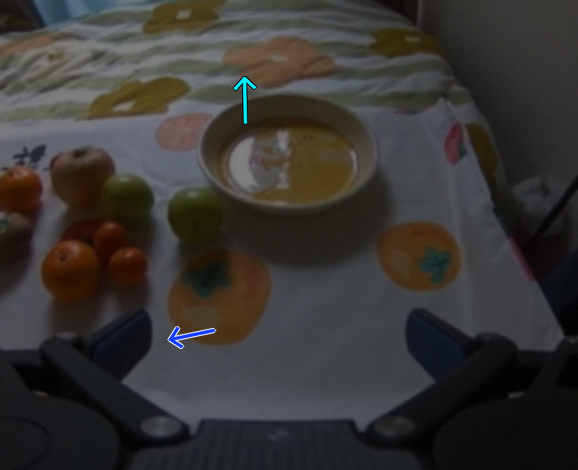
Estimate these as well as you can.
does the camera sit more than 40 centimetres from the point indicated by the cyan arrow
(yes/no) yes
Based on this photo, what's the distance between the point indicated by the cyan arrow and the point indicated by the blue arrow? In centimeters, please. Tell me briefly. ~74.0 centimetres
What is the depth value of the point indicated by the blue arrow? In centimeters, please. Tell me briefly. 31.3 centimetres.
